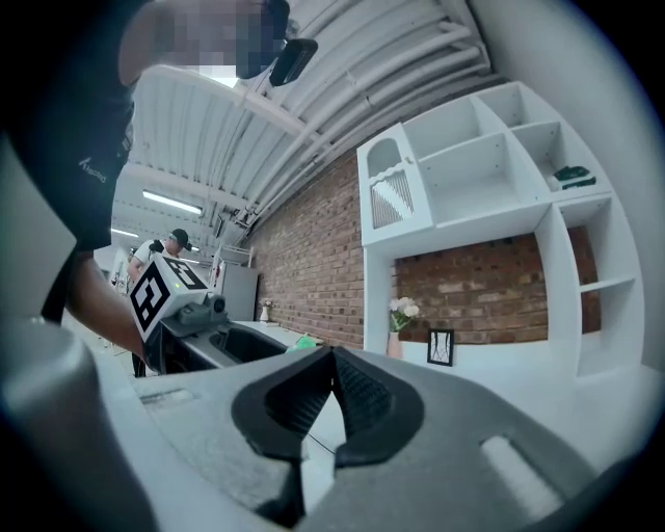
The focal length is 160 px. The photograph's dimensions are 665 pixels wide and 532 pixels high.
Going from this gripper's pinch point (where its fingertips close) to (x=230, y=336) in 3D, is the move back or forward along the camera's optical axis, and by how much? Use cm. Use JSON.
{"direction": "forward", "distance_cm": 5.1}

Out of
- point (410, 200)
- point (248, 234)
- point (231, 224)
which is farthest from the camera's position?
point (248, 234)

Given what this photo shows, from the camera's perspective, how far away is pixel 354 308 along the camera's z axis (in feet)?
3.43

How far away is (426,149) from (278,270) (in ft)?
6.38

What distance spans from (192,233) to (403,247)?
227.95 inches

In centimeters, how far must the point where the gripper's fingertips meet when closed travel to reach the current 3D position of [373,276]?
61.9

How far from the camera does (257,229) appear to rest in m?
3.17

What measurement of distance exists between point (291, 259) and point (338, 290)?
2.796 feet

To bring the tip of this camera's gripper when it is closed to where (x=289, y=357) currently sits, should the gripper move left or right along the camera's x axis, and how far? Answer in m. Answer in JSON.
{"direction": "left", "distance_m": 0.021}

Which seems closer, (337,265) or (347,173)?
(337,265)

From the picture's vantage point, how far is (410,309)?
646 mm

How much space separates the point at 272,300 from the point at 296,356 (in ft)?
6.77

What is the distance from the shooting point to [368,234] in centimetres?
67.6

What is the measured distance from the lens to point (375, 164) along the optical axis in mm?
729

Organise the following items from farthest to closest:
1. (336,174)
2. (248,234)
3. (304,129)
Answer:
1. (248,234)
2. (336,174)
3. (304,129)

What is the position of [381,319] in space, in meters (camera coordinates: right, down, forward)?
(0.222, 0.258, 0.699)

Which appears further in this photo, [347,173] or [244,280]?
[244,280]

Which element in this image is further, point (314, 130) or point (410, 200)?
point (314, 130)

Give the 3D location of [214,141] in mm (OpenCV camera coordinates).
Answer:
(-1631, -1670, 1494)

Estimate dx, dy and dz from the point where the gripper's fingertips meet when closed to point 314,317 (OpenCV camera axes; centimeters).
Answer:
(-17.0, 40.9, 122.0)

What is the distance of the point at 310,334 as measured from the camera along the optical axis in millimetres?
1319

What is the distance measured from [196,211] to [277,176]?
1.76 meters

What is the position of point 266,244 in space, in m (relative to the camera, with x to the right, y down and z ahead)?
(-1.149, -0.336, 2.520)

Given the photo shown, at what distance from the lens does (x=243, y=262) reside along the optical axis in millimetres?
3076

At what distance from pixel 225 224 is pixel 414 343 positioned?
3932mm

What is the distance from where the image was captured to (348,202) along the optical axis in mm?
1308

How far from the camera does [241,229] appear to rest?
127.36 inches
